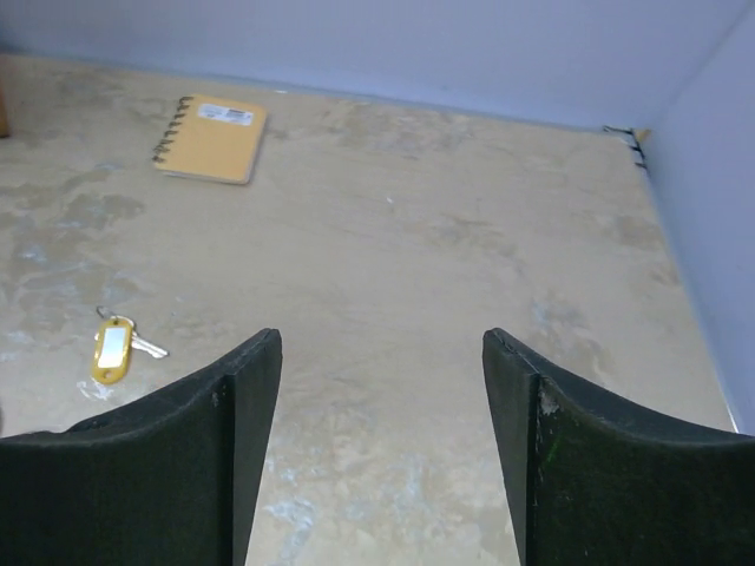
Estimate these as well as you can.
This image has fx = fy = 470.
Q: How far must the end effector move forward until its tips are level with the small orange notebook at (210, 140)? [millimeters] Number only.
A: 302
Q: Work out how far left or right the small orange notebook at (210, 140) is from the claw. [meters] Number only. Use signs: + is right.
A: -0.164
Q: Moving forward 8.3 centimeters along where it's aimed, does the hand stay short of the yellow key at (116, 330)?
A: yes
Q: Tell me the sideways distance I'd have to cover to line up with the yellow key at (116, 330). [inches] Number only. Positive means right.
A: -7.7
